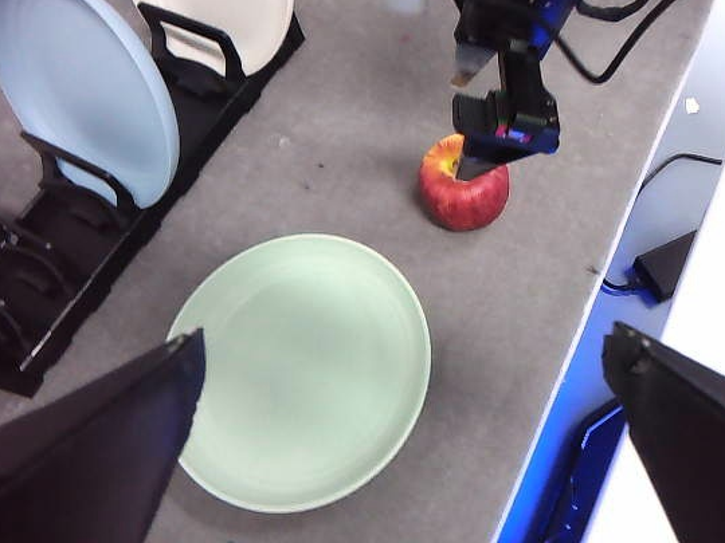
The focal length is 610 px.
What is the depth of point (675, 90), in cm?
52.7
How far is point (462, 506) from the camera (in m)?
0.081
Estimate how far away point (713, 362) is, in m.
0.422
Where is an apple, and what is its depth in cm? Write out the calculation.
Pixel: (457, 204)
Opposite edges: (423, 160), (498, 214)
Size in pixels = sqrt((498 - 423)^2 + (214 - 160)^2) = 92 px
Physical size: about 7.1 cm
Distance = focal length * physical size / size in pixels = 610 * 7.1 / 92 = 47.1 cm
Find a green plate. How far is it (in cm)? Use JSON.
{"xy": [313, 322], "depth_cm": 47.6}
